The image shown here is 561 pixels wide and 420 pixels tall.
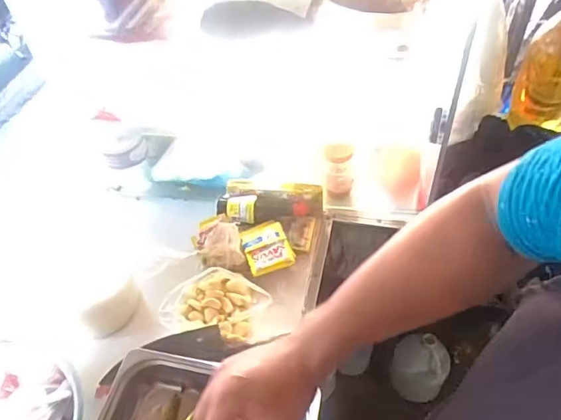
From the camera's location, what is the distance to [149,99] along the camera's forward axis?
76.3 centimetres

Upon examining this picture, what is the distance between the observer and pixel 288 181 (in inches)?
34.12

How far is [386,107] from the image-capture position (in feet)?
2.416

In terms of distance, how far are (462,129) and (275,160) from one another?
1.158 ft

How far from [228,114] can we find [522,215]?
0.498 meters

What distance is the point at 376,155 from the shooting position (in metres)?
0.812

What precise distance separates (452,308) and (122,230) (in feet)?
2.208

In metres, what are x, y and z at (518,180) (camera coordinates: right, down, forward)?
(0.196, -0.024, 0.400)

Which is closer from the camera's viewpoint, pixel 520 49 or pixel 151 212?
pixel 151 212

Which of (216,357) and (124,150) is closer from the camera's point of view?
(216,357)

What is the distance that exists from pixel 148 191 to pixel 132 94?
211 millimetres

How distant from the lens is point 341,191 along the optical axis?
2.825 ft

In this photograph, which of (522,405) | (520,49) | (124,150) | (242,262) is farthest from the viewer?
(520,49)

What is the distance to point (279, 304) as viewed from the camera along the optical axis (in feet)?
2.500

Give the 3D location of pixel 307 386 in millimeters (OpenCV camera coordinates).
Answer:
(26, 167, 458)

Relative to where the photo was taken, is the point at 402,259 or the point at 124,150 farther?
the point at 124,150

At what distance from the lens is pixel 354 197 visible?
0.862 m

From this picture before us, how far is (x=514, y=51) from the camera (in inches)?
41.42

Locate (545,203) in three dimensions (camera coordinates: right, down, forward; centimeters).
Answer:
(19.8, -0.5, 36.3)

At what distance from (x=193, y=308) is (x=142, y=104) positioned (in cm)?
33.3

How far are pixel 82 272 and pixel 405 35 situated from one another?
0.729 m

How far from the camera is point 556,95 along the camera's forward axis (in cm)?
85.8

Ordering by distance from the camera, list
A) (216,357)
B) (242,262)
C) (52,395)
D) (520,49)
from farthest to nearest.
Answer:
(520,49), (242,262), (216,357), (52,395)
